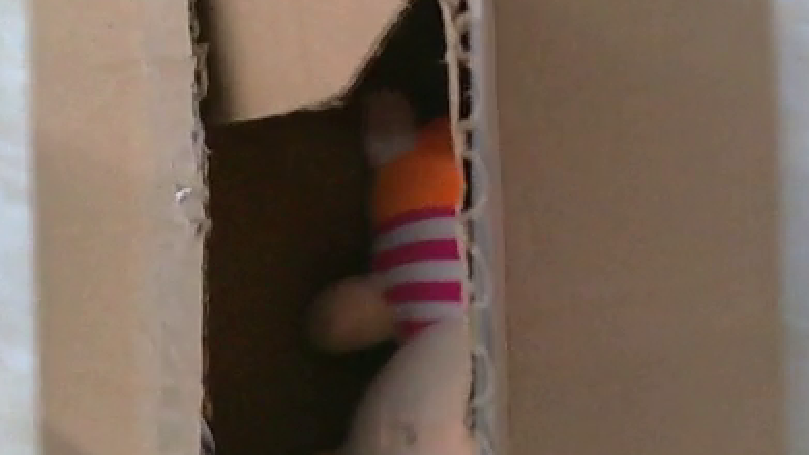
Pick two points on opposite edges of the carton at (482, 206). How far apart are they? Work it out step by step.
Real size ≈ 20.3 cm
Opposite edges: (36, 220), (776, 197)
Apparent size = sqrt((776 - 36)^2 + (220 - 197)^2) = 740 px
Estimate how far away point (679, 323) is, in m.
0.189
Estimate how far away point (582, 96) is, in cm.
15.5
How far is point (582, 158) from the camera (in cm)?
15.4
